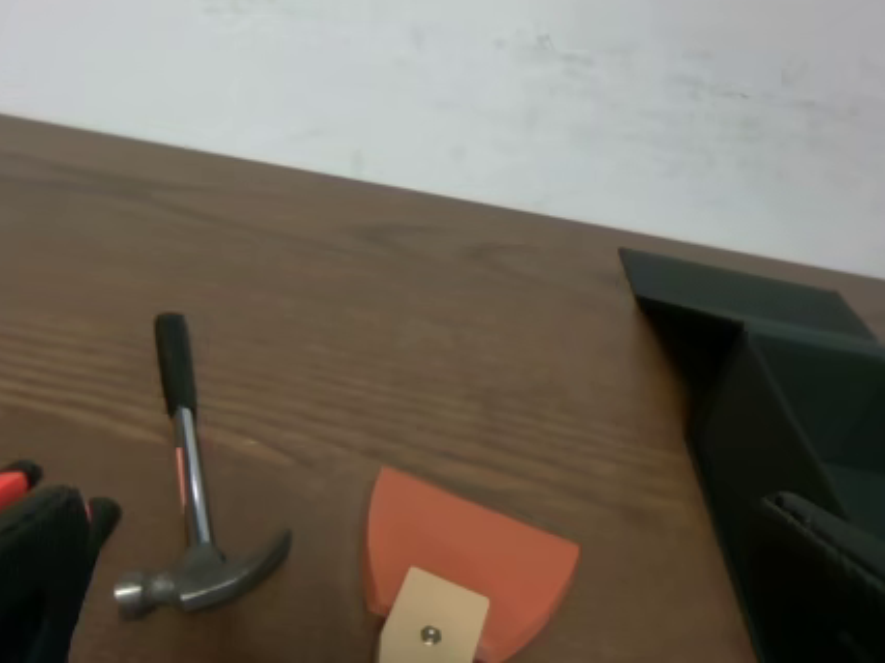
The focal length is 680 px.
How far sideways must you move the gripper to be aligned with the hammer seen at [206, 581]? Left 7.9 centimetres.
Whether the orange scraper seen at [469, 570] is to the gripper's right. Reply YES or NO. YES.
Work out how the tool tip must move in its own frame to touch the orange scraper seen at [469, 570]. Right 2.0 centimetres, down 15.1 centimetres, forward 12.5 centimetres.
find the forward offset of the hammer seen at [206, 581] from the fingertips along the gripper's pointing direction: ~10.4 centimetres.
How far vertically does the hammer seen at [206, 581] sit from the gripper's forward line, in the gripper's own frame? Down 13.3 centimetres.
